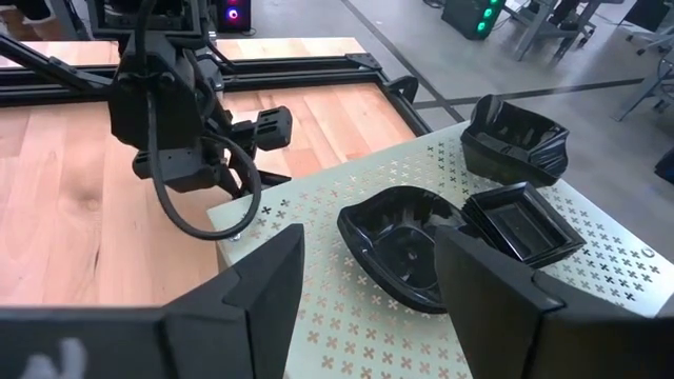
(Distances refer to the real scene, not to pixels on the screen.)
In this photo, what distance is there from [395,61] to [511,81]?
37.65 inches

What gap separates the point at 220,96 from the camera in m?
0.571

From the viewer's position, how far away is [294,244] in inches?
3.45

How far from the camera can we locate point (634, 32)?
3.625m

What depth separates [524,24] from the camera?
3108mm

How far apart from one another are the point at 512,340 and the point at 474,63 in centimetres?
311.5

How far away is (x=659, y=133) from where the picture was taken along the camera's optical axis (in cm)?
259.3

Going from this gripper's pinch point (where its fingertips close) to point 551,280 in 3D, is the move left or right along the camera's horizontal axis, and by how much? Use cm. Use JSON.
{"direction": "right", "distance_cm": 3.4}

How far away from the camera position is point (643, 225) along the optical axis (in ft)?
6.118

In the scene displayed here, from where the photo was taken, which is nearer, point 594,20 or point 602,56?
point 602,56

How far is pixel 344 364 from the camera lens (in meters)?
0.192

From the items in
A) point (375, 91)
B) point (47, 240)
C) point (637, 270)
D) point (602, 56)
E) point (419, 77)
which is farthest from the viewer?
point (602, 56)

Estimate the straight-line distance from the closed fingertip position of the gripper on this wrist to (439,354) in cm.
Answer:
13.7

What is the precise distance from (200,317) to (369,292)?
0.195 meters

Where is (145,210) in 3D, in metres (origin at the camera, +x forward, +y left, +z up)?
(0.410, 0.230, -0.027)

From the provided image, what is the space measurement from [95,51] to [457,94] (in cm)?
225.1

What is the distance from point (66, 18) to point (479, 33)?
305.5cm

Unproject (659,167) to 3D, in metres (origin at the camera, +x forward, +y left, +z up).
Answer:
(2.249, -2.158, 0.130)

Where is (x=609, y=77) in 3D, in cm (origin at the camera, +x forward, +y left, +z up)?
(310.1, -251.2, 101.3)

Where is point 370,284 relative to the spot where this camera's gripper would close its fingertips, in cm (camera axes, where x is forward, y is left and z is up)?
(11.9, -1.2, -4.7)

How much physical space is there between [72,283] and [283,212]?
9.93 inches

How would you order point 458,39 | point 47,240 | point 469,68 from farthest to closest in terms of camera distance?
1. point 458,39
2. point 469,68
3. point 47,240

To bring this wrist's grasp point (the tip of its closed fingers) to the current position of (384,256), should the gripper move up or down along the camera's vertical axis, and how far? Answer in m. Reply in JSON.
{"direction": "down", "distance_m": 0.026}

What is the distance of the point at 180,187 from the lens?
0.312 m

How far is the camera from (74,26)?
178.4 centimetres

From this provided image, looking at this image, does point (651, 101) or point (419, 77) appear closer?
point (419, 77)
